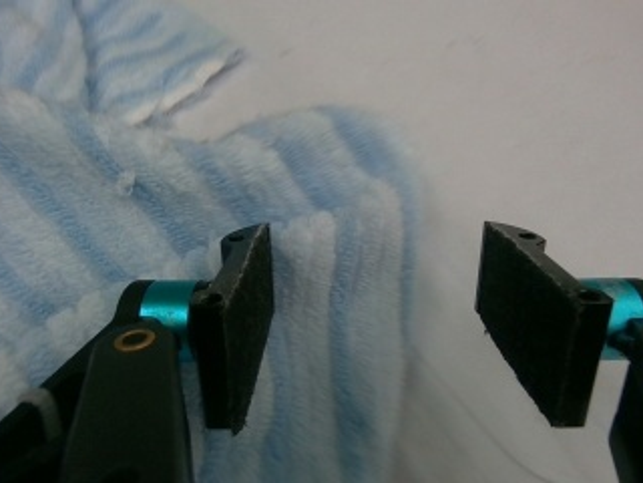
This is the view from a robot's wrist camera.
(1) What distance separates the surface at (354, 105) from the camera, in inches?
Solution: Close to 6.4in.
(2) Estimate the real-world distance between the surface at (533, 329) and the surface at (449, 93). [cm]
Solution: Close to 11.3cm.
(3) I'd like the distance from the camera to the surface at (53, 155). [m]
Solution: Approximately 0.138m.
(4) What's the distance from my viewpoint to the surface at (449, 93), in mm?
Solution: It's roughly 163mm from the lens.
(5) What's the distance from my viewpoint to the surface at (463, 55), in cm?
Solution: The camera is 17.2cm from the surface at (463, 55).
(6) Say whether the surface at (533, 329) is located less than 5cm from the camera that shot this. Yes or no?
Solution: No.
